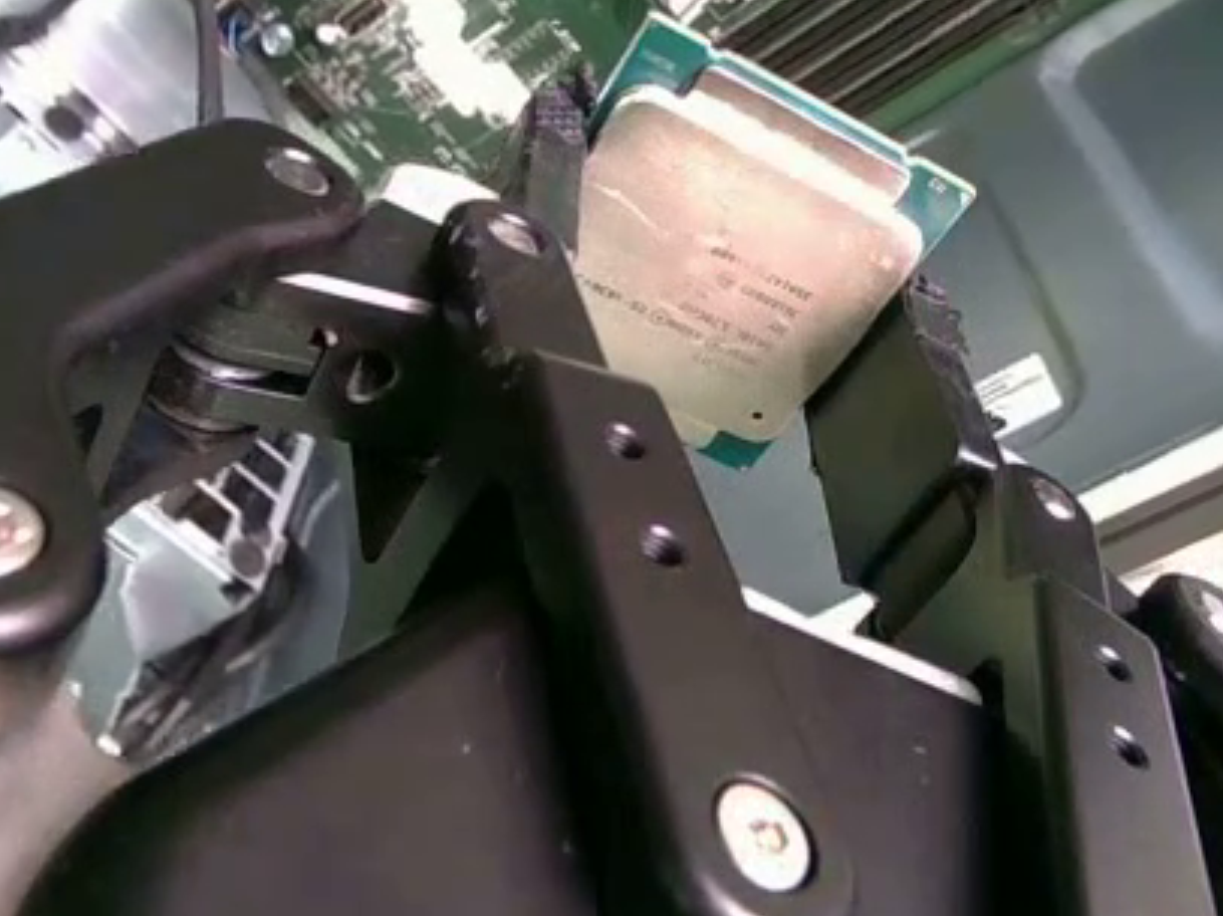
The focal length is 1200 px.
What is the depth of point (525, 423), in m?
0.086
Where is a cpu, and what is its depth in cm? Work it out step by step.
Pixel: (739, 248)
Opposite edges: (581, 174), (862, 332)
Span in the image = √((862 − 581)² + (332 − 174)²) = 322 px
True span ≈ 4.1 cm
Distance = focal length × true span / span in the image = 1200 × 4.1 / 322 = 15.3 cm
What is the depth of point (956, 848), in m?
0.078
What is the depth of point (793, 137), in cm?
14.4
